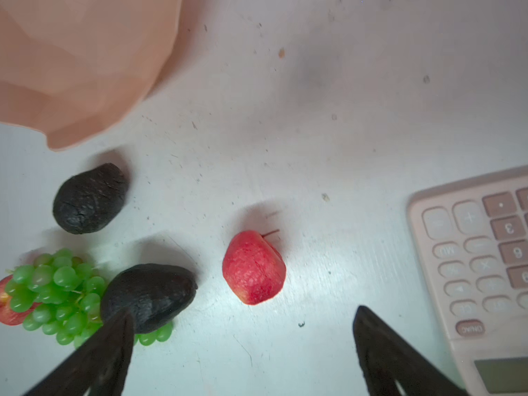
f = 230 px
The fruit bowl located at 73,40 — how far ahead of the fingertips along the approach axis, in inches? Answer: Estimated 10.0 inches.
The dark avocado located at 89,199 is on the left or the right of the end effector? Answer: For the dark avocado located at 89,199, it's left.
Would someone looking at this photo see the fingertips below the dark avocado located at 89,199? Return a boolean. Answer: True.
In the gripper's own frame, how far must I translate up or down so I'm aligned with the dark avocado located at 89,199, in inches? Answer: It's 1.1 inches down in the gripper's frame.
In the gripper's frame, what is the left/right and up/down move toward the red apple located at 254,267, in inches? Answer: The gripper should go 0.5 inches to the right and 2.1 inches down.
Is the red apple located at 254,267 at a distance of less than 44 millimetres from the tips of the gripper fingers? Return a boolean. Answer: false
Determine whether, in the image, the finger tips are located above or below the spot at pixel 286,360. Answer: The finger tips appear above the spot at pixel 286,360 in the image.
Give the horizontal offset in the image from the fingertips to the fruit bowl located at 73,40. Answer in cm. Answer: My estimate is 19.1 centimetres to the left.
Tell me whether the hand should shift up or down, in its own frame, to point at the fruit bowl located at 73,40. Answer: You'd move up.
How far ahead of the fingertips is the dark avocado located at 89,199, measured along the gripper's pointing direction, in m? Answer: About 0.142 metres along the axis.
